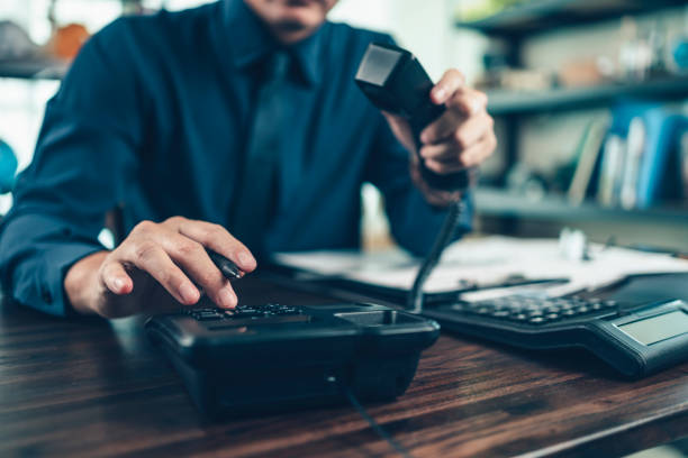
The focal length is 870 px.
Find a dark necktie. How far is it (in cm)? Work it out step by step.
Position in the image: (262, 159)
Opposite edges: (249, 247), (278, 52)
Apparent size = √((278 − 249)² + (247 − 52)²) = 197 px
True size ≈ 27.8 cm
Depth = focal length × true size ÷ apparent size = 870 × 27.8 ÷ 197 = 122.8 cm
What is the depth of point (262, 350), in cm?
64.4
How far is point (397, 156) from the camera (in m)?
1.400
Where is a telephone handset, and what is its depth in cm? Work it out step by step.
Position in the image: (405, 99)
Opposite edges: (372, 43), (456, 189)
Apparent size = √((456 − 372)² + (189 − 43)²) = 168 px
True size ≈ 17.1 cm
Depth = focal length × true size ÷ apparent size = 870 × 17.1 ÷ 168 = 88.6 cm
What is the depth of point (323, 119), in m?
1.331
